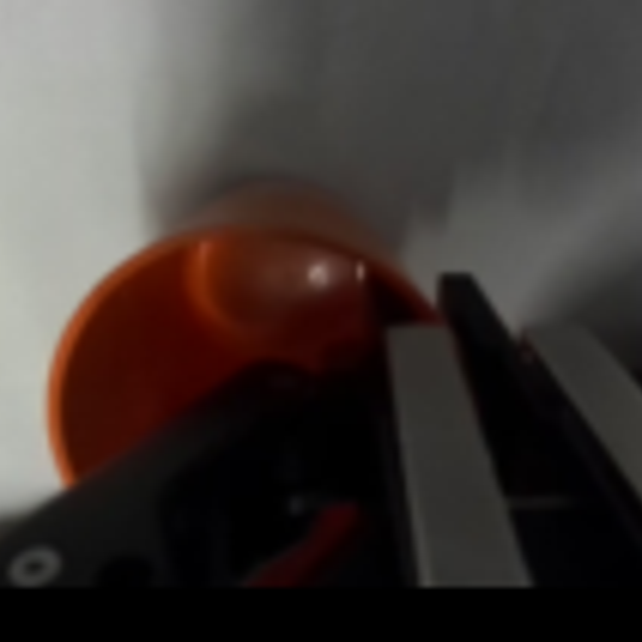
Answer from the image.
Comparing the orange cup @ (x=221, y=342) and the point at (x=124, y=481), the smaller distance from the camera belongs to the point at (x=124, y=481).
